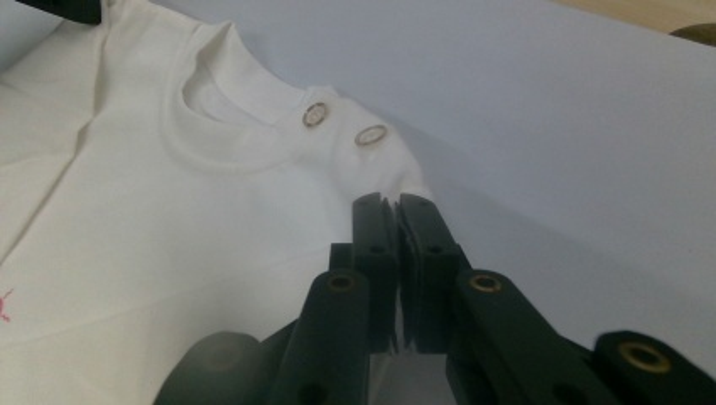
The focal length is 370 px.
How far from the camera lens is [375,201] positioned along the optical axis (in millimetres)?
103

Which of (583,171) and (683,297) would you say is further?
(583,171)

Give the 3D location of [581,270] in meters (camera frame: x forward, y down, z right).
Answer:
(0.110, 0.021, 0.068)

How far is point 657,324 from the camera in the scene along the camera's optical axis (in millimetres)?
100

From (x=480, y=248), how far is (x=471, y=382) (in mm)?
59

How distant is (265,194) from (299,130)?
3.4 centimetres

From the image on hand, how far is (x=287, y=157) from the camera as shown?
0.155 metres

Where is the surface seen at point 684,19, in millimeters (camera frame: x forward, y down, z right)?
(175, -87, 156)

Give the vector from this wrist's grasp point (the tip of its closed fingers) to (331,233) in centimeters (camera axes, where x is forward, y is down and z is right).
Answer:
(0.7, 0.4, -1.7)

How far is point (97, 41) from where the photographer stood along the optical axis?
0.757 ft

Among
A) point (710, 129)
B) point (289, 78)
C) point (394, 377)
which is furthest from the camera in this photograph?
point (289, 78)

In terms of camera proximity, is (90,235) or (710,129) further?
(90,235)

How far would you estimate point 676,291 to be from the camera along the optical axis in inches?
4.03

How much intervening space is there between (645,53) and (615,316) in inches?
4.23

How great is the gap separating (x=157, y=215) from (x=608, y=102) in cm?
19.0

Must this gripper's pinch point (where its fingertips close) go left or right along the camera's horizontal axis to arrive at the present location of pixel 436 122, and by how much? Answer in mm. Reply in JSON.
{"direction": "right", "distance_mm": 23}

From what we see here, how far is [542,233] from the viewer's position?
0.118 meters

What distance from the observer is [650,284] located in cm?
10.4

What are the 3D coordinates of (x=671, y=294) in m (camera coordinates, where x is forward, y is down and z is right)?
(0.102, 0.026, 0.088)

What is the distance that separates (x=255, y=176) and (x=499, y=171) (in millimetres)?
97

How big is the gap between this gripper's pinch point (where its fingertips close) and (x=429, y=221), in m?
0.025

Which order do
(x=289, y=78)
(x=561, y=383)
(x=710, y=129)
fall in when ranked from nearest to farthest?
(x=561, y=383), (x=710, y=129), (x=289, y=78)

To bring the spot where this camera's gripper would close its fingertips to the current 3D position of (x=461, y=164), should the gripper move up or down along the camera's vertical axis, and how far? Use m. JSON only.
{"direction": "up", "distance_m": 0.020}

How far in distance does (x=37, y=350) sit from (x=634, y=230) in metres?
0.208

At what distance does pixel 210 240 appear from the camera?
14.1cm

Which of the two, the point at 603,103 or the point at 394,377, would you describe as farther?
the point at 603,103

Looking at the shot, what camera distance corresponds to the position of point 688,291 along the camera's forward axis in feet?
0.333
